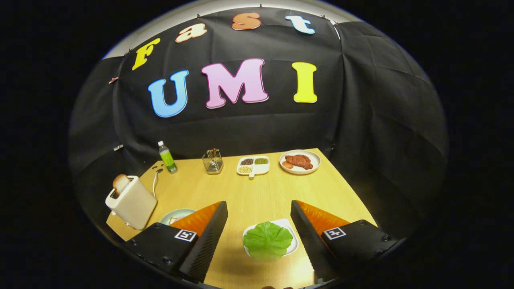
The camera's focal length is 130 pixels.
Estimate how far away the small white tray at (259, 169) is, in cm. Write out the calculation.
True size ~ 16.3 cm
Opposite edges: (236, 168), (269, 165)
Size in the image = sqrt((269 - 236)**2 + (168 - 165)**2) = 33 px
Distance from the camera = focal length * true size / size in the image = 130 * 16.3 / 33 = 64.2 cm
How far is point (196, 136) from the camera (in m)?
0.765
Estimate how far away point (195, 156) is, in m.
0.827
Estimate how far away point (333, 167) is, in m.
0.532
